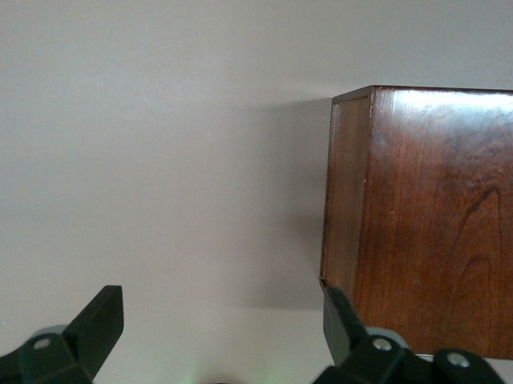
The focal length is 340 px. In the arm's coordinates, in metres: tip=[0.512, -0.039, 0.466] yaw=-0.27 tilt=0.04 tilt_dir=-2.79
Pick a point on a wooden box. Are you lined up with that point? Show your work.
Wooden box: at (427, 226)
Going straight down, the gripper lands at: (248, 180)
Error right in the image ≈ 0.227 m
Error up in the image ≈ -0.035 m
Image right, in the arm's axes = (cos(yaw), sin(yaw)) = (cos(-0.27), sin(-0.27)) = (0.964, -0.267)
Image up, in the arm's axes = (-sin(yaw), cos(yaw)) = (0.267, 0.964)
Move = error right · image right + error up · image up = 0.227 · (0.964, -0.267) + (-0.035) · (0.267, 0.964) = (0.209, -0.094) m
Target = tip + move = (0.512, -0.039) + (0.209, -0.094) = (0.721, -0.133) m
Length of the move = √(0.209² + (-0.094)²) = 0.229 m
Lined up (within 0.02 m)? 0.229 ≥ 0.02, so no
